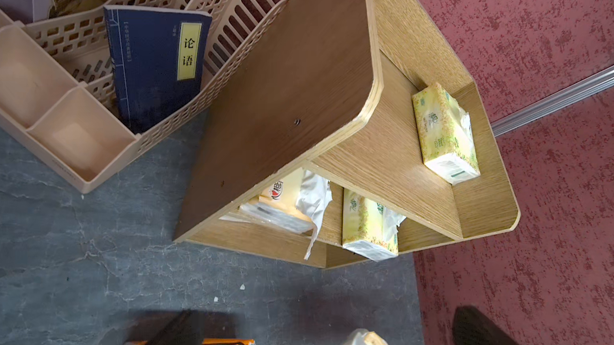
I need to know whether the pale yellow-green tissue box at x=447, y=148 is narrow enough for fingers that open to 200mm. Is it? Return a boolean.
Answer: true
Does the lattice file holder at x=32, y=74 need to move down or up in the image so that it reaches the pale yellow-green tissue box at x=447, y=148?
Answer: down
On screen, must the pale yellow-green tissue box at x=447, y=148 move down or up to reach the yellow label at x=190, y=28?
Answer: up
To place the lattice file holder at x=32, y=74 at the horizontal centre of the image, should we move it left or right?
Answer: right
